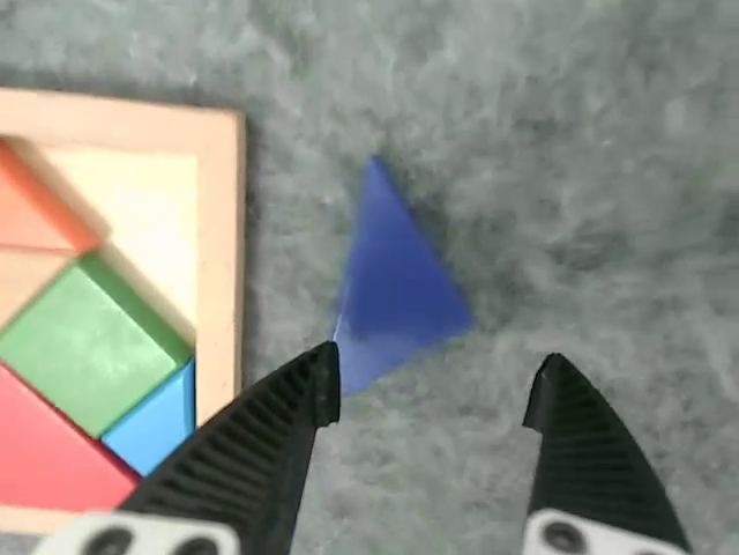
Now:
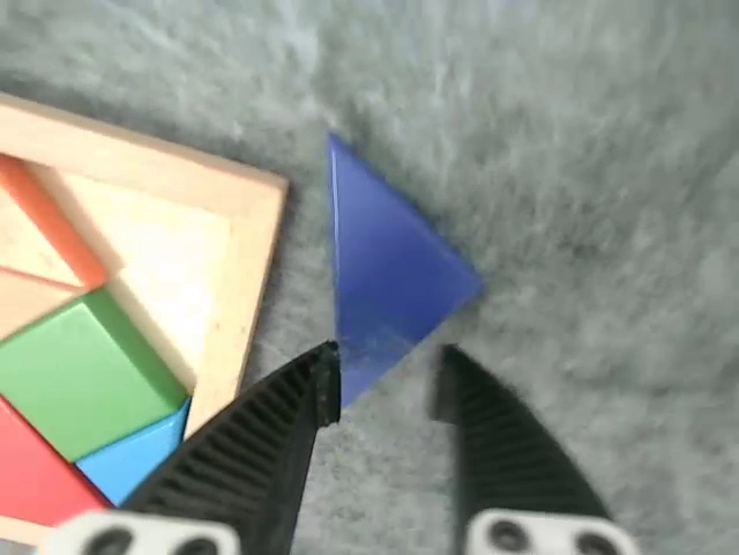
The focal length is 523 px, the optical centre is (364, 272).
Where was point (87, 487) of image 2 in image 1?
[113, 461]
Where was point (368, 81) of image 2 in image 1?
[299, 2]
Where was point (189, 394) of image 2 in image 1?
[193, 351]
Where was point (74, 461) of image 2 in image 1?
[99, 436]
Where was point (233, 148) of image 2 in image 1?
[190, 94]
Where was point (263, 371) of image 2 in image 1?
[263, 317]
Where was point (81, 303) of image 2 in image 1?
[77, 270]
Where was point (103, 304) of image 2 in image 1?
[99, 270]
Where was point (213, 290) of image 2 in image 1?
[197, 238]
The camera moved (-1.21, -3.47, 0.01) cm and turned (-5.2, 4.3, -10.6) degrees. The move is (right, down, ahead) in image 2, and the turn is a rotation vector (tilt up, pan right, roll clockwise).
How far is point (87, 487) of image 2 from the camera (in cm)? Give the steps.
Match in image 1: (113, 461)
Lens distortion: small
Without the rotation = (113, 461) rotated by (5.2, -4.3, 10.6) degrees = (43, 363)
Shift in y = 363 − 487 = -124 px
Pixels from centre = 363 − 272 = 91 px
Depth = (focal length × move down − pixels from centre × move ahead) ÷ shift = (523 × (-3.47) − 91 × 0.01) ÷ (-124) = (-1814.81 − 0.91) ÷ (-124) = -1815.72 ÷ (-124) = 14.6 cm
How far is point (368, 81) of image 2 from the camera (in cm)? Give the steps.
Match in image 1: (299, 2)
Lens distortion: small
Without the rotation = (299, 2) rotated by (5.2, -4.3, 10.6) degrees = (313, -76)
Shift in y = -76 − 81 = -157 px
Pixels from centre = -76 − 272 = -348 px
Depth = (focal length × move down − pixels from centre × move ahead) ÷ shift = (523 × (-3.47) − (-348) × 0.01) ÷ (-157) = (-1814.81 − (-3.48)) ÷ (-157) = -1811.33 ÷ (-157) = 11.5 cm
